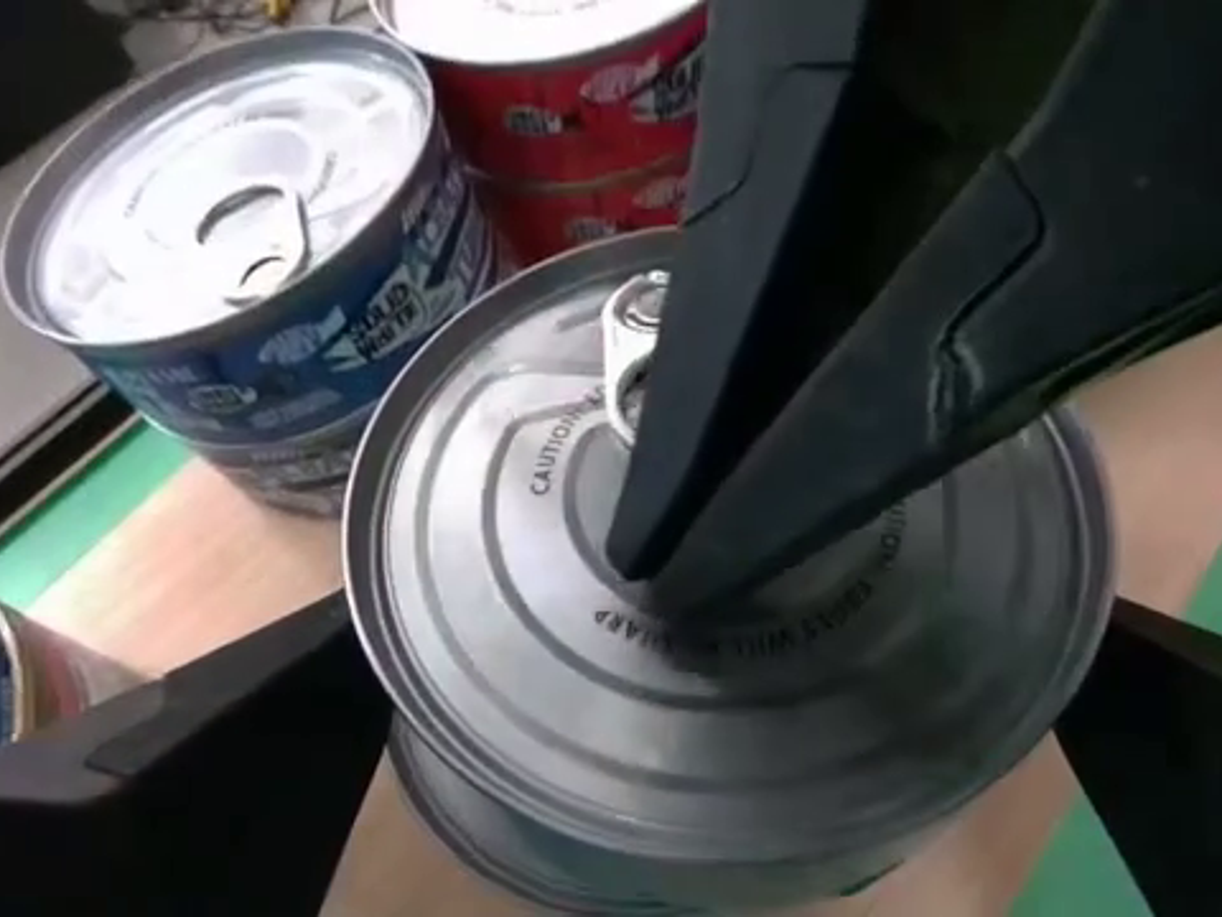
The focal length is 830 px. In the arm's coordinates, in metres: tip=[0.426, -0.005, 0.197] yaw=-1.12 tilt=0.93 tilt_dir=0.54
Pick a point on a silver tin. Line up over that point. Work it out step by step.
Silver tin: at (739, 599)
Where the gripper would land: (719, 609)
Gap right in the picture ≈ 0.002 m
Gap up in the picture ≈ -0.011 m
Picture right, in the arm's axes = (cos(yaw), sin(yaw)) = (cos(-1.12), sin(-1.12)) = (0.436, -0.900)
Picture up, in the arm's axes = (-sin(yaw), cos(yaw)) = (0.900, 0.436)
Move = gap right * picture right + gap up * picture up = 0.002 * (0.436, -0.900) + (-0.011) * (0.900, 0.436) = (-0.009, -0.007) m
Target = tip + move = (0.426, -0.005) + (-0.009, -0.007) = (0.417, -0.012) m
Distance to move = sqrt((-0.009)^2 + (-0.007)^2) = 0.011 m
Lined up already (within 0.02 m)? 0.011 < 0.02, so yes
